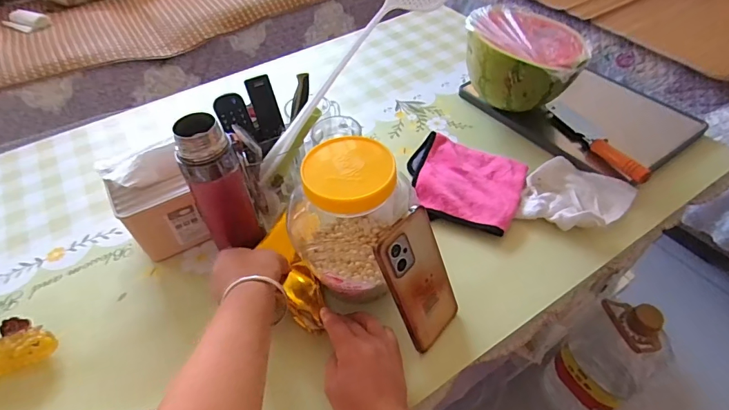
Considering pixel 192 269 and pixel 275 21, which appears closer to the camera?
pixel 192 269

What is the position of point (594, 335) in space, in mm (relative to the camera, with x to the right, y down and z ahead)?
(475, 270, 861)

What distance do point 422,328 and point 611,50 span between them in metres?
0.996

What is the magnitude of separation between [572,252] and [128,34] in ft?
4.354

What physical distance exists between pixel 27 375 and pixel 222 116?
0.398m

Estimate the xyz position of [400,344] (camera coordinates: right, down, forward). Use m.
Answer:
(0.040, 0.158, 0.473)

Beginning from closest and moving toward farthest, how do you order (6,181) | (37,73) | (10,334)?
(10,334) → (6,181) → (37,73)

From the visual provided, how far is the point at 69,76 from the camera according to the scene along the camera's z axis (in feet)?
3.708

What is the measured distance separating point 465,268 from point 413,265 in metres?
0.148

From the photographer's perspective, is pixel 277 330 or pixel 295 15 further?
pixel 295 15

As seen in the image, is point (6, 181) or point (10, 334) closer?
point (10, 334)

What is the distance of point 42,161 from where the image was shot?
75.6 cm

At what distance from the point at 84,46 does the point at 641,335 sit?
4.909ft

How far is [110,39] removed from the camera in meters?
1.229

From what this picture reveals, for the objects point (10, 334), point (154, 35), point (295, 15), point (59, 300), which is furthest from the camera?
point (295, 15)

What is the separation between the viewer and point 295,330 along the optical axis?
0.501 metres

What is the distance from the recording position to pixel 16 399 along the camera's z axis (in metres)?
0.478

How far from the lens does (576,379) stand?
2.544 feet

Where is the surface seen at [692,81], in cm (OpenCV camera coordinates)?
(74.7, -28.2, 95.2)

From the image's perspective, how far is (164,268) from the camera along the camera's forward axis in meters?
0.582

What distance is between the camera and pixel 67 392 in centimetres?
48.4

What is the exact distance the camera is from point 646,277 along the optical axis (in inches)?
42.95

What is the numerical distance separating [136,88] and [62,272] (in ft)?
2.653
